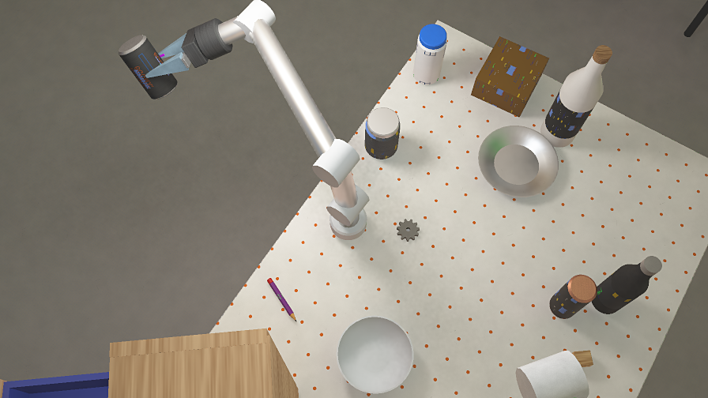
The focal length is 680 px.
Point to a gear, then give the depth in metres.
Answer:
(409,227), 1.410 metres

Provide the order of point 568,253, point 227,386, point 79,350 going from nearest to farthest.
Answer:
1. point 227,386
2. point 568,253
3. point 79,350

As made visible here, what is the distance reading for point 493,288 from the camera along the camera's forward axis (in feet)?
4.488

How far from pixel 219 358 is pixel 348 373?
49.7cm

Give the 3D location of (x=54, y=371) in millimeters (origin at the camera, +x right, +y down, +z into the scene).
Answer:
(-885, 510, 2010)

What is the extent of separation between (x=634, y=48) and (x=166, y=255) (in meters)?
1.792

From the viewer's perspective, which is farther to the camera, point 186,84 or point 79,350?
point 186,84

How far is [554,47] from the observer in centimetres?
246.7

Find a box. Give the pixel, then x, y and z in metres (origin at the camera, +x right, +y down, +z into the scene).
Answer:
(509,76), at (0.338, -0.268, 1.482)

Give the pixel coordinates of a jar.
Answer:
(382, 133)

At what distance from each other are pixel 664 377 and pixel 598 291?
35.08 inches

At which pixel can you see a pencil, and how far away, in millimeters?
(281,298), 1348 millimeters

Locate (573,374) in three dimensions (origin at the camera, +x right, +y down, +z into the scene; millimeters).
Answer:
(280, 224, 869)

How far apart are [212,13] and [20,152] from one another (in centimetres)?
83.1

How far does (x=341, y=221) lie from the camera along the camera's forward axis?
1.327 meters

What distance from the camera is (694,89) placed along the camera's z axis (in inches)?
94.44

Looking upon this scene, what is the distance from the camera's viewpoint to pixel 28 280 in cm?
211.8

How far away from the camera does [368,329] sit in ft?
4.333

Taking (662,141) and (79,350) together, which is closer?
(662,141)

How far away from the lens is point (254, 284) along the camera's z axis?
4.493 ft

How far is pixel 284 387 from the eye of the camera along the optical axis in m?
0.995
